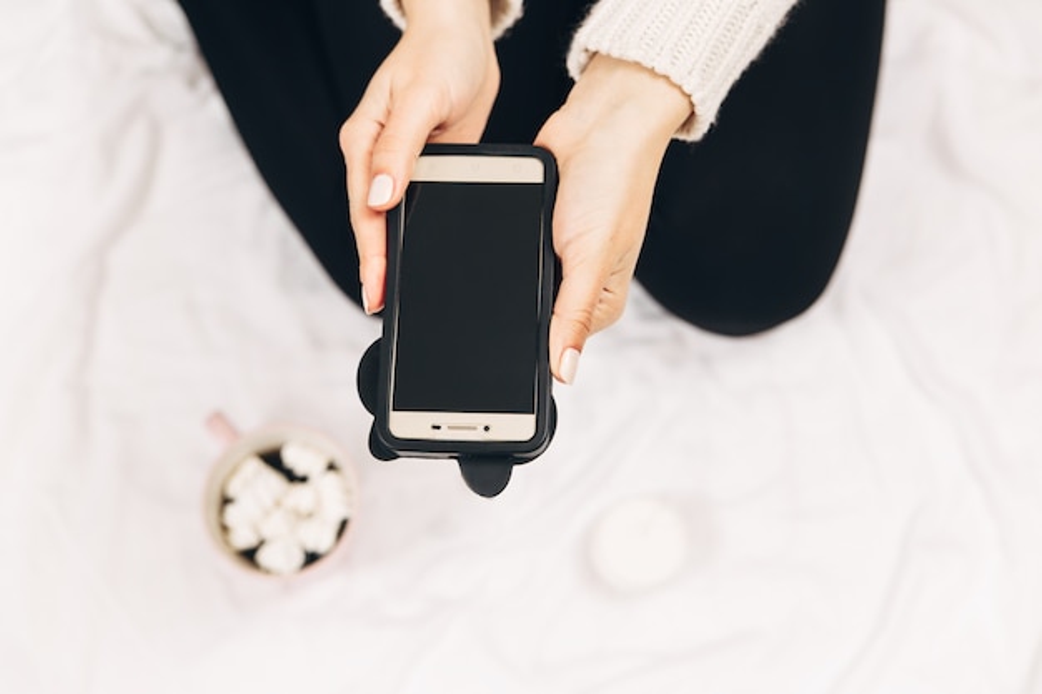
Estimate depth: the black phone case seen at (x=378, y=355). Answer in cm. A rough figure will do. It's 65 centimetres away.
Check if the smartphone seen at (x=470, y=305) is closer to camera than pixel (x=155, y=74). Yes
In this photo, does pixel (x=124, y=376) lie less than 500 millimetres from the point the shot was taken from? No
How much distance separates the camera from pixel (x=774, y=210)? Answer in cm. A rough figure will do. 81 centimetres.
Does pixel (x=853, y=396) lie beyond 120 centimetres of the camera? No
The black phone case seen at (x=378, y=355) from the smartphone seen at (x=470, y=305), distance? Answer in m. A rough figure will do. Best guess: 0.05 metres.
